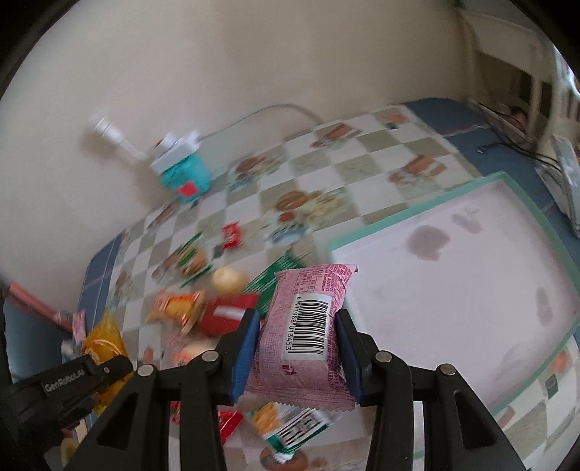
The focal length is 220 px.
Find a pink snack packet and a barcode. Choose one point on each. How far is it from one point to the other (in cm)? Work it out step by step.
Pink snack packet: at (297, 365), depth ≈ 9.4 cm
Barcode: at (305, 342), depth ≈ 9.9 cm
Gap in the image plane ≈ 1.1 cm
Depth gap = 9.9 − 9.4 = 0.5 cm
Distance = √(gap in the image plane² + depth gap²) = √(1.1² + 0.5²) = 1.2 cm
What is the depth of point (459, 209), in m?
0.227
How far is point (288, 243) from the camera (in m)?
0.293
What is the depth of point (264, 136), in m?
0.435
